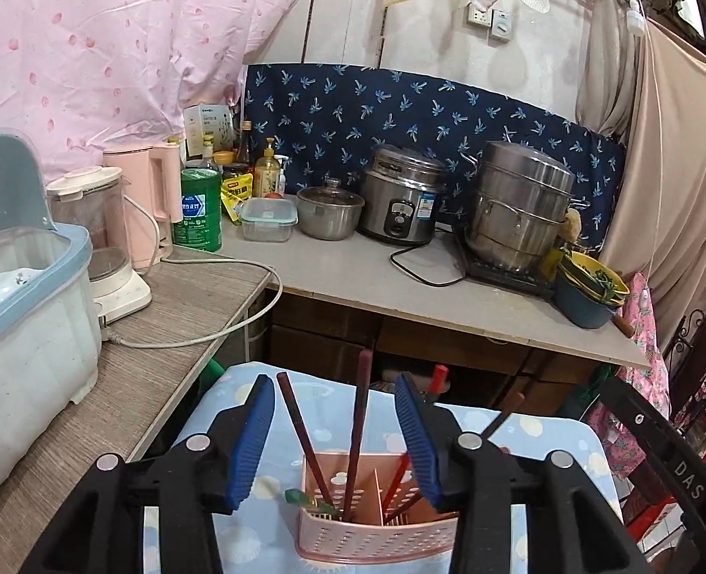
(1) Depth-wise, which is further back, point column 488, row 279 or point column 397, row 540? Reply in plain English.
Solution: Point column 488, row 279, I'd say.
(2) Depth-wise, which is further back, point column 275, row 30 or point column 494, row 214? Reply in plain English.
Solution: Point column 275, row 30, I'd say.
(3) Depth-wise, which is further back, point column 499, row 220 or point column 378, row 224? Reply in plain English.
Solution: Point column 378, row 224, I'd say.
